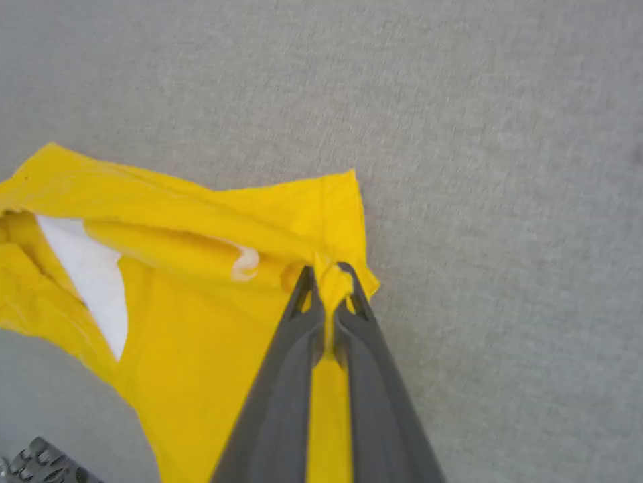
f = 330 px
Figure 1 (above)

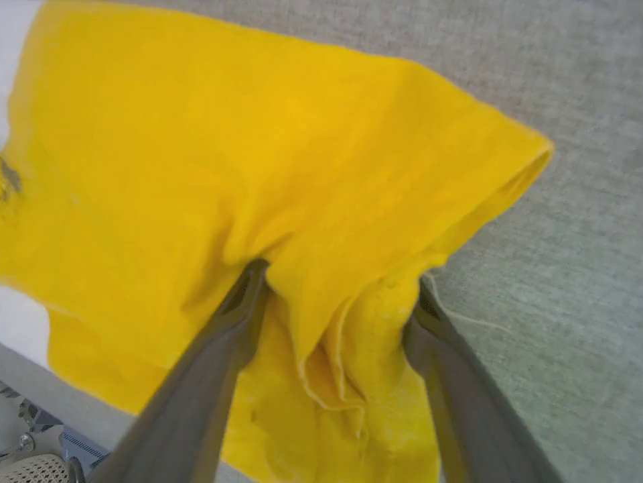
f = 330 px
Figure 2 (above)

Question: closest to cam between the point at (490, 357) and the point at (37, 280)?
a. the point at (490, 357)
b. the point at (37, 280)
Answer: a. the point at (490, 357)

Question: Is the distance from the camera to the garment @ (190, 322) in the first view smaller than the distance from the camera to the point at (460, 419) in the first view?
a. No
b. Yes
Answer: a. No

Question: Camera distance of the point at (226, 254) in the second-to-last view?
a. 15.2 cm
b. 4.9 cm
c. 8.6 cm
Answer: a. 15.2 cm

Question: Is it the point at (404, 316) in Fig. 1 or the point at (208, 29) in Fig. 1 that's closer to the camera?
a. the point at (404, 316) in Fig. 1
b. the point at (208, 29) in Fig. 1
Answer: a. the point at (404, 316) in Fig. 1

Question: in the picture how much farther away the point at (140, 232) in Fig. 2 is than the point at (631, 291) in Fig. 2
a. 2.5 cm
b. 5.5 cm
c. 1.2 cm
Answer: a. 2.5 cm

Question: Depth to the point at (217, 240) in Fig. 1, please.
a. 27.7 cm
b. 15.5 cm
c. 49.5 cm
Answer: b. 15.5 cm

